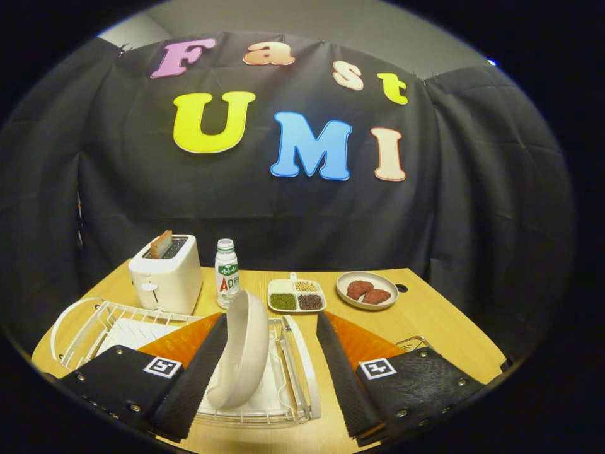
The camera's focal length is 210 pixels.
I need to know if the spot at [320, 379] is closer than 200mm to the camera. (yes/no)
No.
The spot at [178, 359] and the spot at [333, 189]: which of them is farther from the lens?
The spot at [333, 189], I'd say.
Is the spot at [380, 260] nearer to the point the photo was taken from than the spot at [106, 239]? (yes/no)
No.
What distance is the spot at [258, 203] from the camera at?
The spot at [258, 203] sits about 758mm away.
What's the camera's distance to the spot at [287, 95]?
Maybe 703mm.
